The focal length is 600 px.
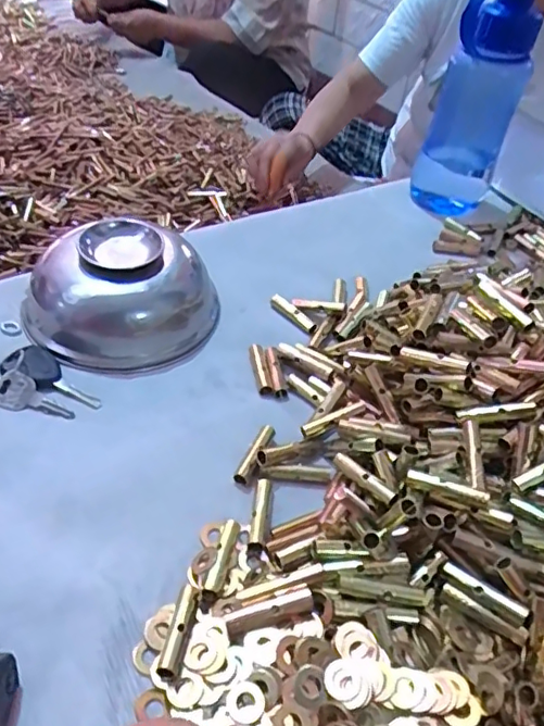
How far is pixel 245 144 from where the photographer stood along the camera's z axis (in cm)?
122.9

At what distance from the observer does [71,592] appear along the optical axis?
0.954 ft

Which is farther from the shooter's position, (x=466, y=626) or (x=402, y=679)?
(x=466, y=626)

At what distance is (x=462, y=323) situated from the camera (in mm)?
389

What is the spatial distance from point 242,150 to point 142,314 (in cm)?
84.9

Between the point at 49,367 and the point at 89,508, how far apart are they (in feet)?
0.362

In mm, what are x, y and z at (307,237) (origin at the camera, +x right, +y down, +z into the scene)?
(34, -119, 572)

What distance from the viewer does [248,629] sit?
289 mm

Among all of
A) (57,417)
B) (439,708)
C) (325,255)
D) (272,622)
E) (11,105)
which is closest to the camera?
(439,708)

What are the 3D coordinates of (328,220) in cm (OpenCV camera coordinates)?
(5.5, -13.9, 58.7)

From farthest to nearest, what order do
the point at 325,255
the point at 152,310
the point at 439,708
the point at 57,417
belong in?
the point at 325,255, the point at 152,310, the point at 57,417, the point at 439,708

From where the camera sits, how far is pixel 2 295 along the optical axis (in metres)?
0.449

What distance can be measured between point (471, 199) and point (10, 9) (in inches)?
74.95

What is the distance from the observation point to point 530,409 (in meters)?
0.350

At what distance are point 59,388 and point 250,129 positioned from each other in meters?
1.062

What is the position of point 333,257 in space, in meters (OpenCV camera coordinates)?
(0.059, -0.101, 0.576)

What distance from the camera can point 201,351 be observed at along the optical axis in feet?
1.427

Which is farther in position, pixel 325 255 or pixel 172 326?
pixel 325 255

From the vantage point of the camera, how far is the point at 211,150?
1.119m

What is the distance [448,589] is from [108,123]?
102.1 centimetres

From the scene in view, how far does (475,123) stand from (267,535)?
451 millimetres

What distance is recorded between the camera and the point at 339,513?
33.5 cm

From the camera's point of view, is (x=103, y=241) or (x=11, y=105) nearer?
(x=103, y=241)
